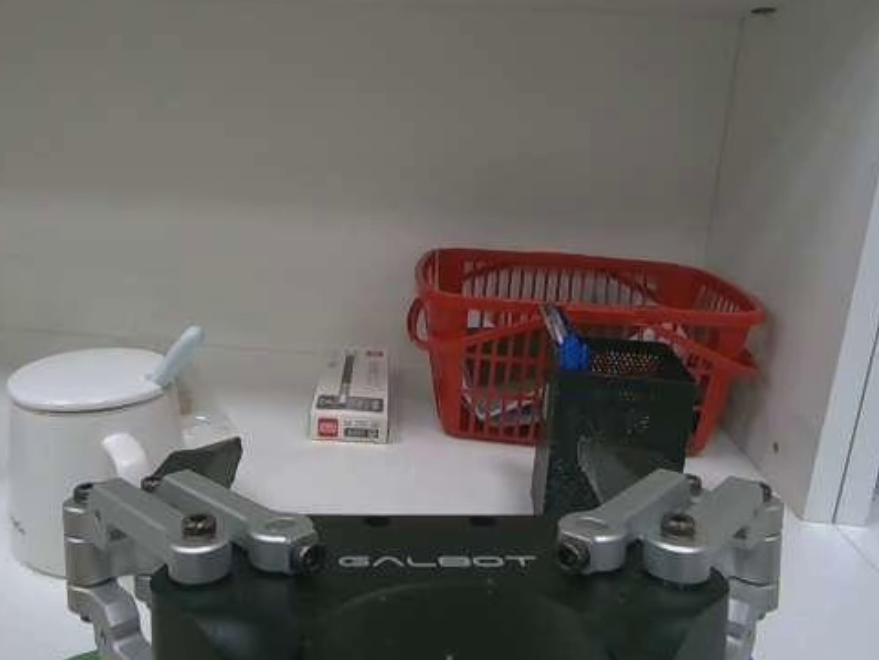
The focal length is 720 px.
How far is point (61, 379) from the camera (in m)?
0.364
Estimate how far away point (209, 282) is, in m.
0.696
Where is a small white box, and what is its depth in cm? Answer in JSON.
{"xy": [351, 395], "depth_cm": 55.3}
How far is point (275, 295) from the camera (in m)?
0.692
